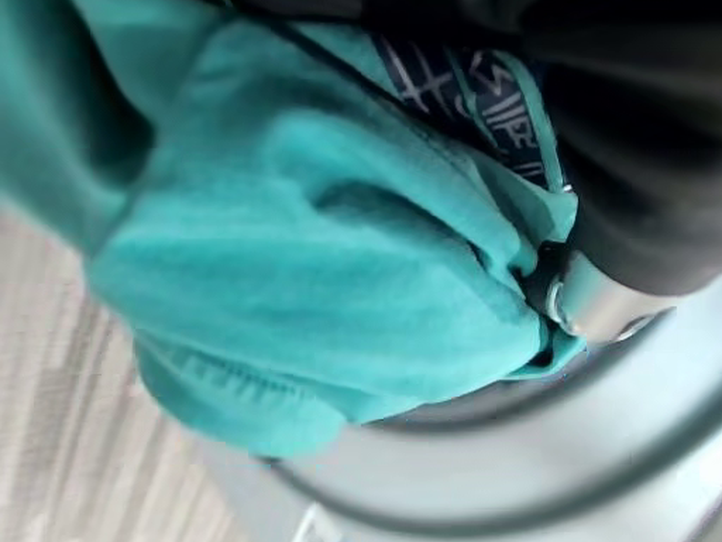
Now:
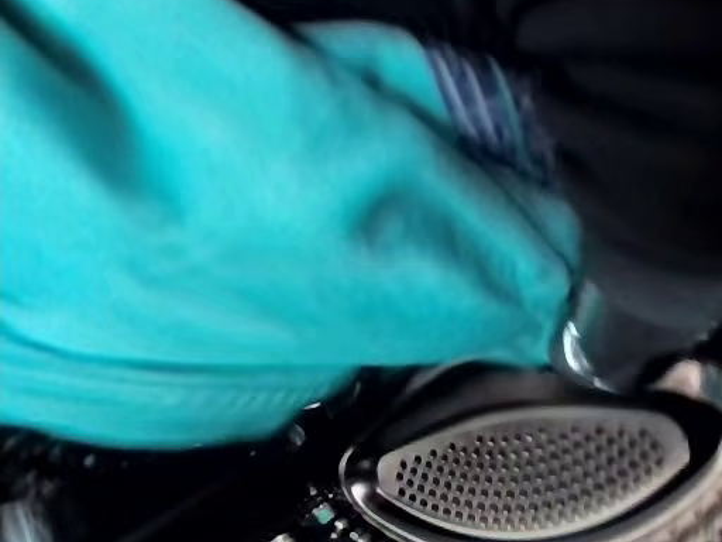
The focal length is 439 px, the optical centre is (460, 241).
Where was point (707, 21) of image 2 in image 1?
on the gripper
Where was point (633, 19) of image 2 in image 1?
on the gripper
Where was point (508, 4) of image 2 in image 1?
on the gripper
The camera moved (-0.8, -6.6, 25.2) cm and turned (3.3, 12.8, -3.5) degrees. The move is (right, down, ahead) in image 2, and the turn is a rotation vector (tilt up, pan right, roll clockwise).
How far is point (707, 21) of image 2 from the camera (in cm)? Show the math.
Match in image 1: it moves with the camera, so can't triangulate
Estimated depth: about 4.7 cm
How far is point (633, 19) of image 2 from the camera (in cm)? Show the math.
Match in image 1: it moves with the camera, so can't triangulate
Estimated depth: about 5.0 cm
